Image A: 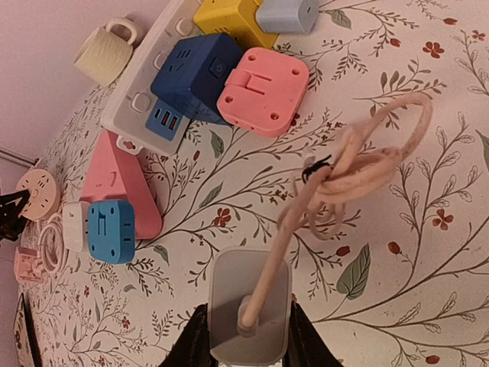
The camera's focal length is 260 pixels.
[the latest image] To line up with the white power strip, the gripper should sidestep left.
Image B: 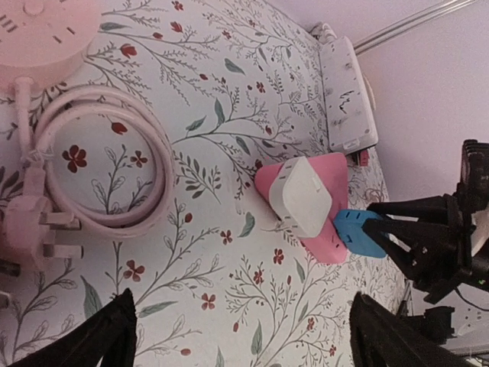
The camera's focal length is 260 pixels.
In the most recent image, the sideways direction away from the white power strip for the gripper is left.
